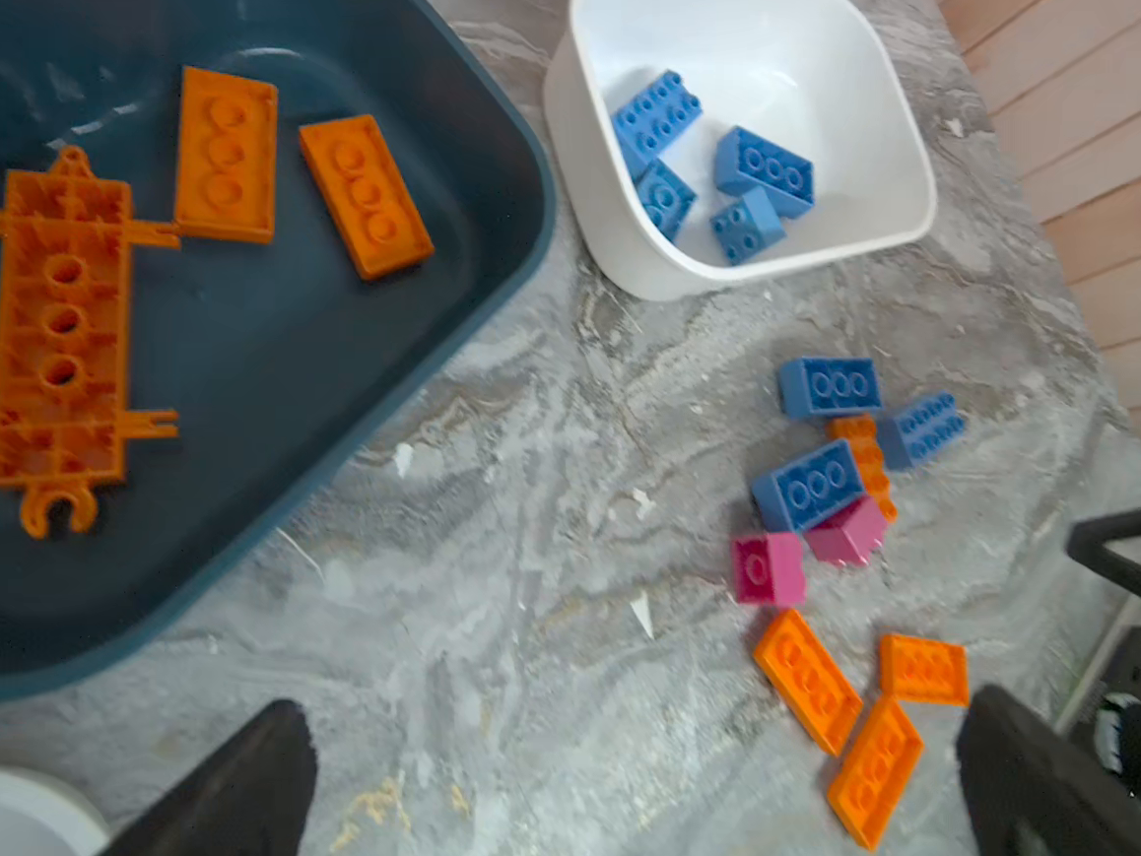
The distance of the stray blue brick at (821, 385) from the orange brick at (348, 155) is about 28cm.
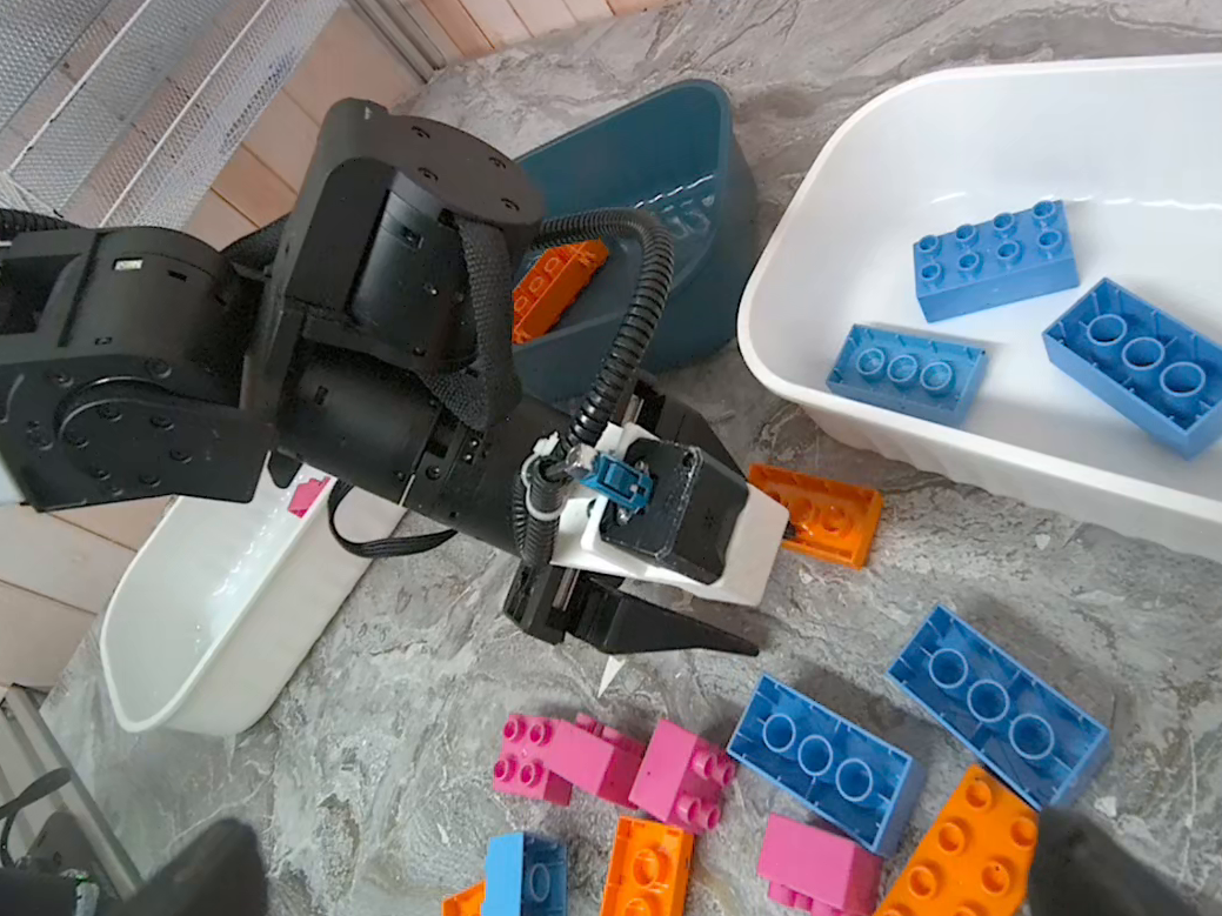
The distance of the pink brick at (688, 773) from the small blue brick at (1041, 743) is about 12cm.
